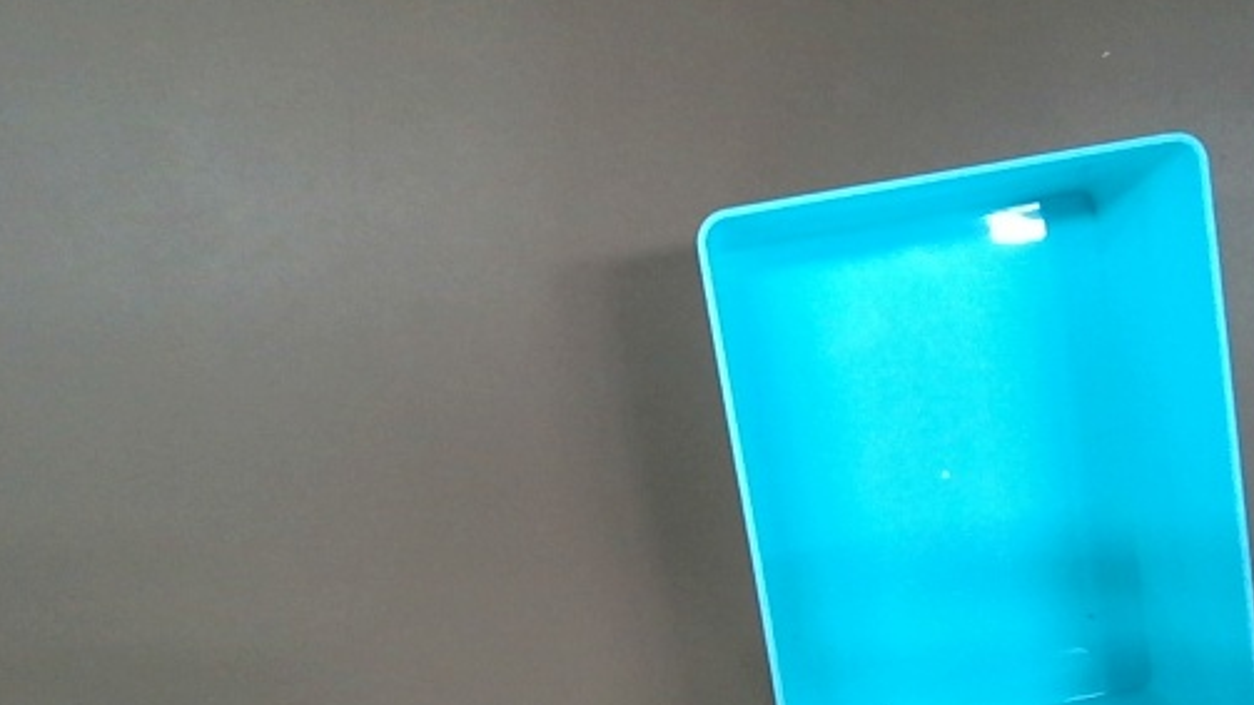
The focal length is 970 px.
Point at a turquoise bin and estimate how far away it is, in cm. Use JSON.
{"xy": [973, 357], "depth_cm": 55.1}
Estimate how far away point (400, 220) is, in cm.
53.5
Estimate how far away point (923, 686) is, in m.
0.57
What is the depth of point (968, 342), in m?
0.55
